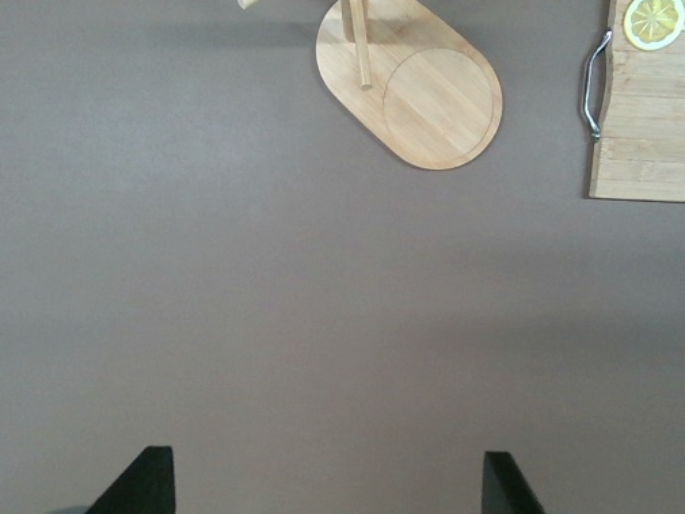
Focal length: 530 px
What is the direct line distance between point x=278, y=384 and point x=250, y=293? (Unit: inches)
Roughly 4.5 in.
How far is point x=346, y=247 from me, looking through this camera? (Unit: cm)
60.0 cm or so.
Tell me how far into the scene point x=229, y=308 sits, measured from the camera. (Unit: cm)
Its depth is about 61.3 cm.
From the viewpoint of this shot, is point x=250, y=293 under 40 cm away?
no
